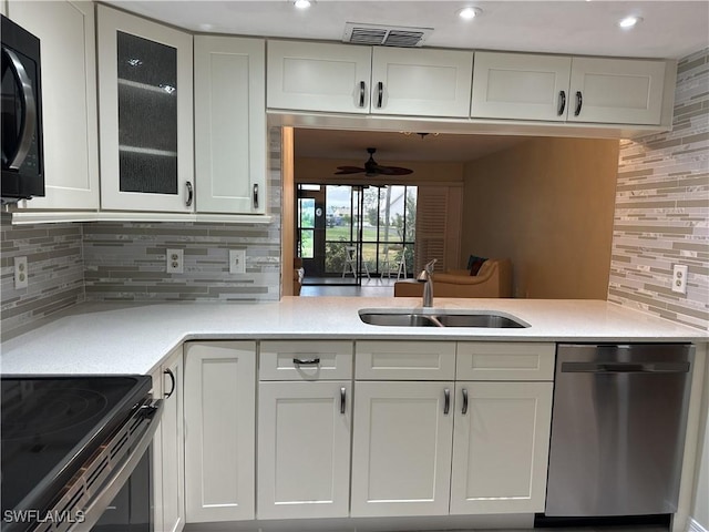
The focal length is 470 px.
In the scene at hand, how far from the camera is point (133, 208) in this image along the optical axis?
183 centimetres

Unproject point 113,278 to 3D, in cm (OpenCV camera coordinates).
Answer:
(-119, 6, 232)

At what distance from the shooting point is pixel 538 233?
513 cm

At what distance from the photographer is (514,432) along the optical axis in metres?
1.96

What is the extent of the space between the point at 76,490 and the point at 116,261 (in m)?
1.62

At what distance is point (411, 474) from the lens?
1.96 metres

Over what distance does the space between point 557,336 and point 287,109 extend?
4.84 ft

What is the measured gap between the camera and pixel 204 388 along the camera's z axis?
1.84 m

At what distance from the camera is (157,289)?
2352 millimetres

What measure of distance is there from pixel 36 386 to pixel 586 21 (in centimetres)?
219

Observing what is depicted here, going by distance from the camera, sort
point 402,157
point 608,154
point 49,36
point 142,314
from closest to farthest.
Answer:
point 49,36 → point 142,314 → point 608,154 → point 402,157

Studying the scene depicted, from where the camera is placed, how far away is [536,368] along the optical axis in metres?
1.93

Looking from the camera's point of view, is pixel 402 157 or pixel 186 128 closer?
pixel 186 128

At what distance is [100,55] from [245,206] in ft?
2.48

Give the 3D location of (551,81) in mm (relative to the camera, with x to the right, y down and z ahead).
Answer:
(875, -821, 2088)

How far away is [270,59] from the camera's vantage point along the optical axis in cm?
199

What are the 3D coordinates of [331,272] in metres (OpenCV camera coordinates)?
(-0.44, 0.12, 9.06)

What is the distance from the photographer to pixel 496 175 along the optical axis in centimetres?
674

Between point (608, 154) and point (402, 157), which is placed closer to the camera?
point (608, 154)

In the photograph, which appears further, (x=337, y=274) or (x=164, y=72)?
(x=337, y=274)

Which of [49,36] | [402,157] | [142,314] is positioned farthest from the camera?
[402,157]

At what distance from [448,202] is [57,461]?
8165 millimetres

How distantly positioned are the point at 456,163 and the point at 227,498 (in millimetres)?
7541
